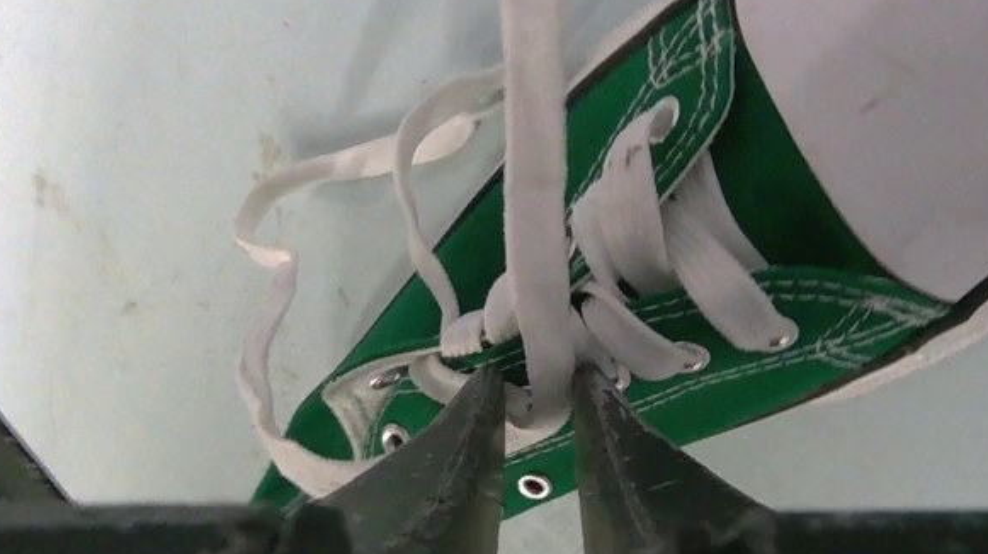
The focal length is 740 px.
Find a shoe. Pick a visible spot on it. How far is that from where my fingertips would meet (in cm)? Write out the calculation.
Where the fingertips would meet: at (536, 378), depth ≈ 14.9 cm
Shoe: at (871, 128), depth ≈ 12.1 cm
Ahead = object depth - fingertip depth = 12.1 - 14.9 = -2.8 cm
Right of the fingertips ≈ 5.6 cm
Down from the fingertips ≈ -4.5 cm
Straight-line distance = √(ahead² + right² + down²) = √((-2.8)² + 5.6² + (-4.5)²) = 7.7 cm
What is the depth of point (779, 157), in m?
0.129
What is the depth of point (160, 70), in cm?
26.7
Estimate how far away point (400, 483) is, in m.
0.087
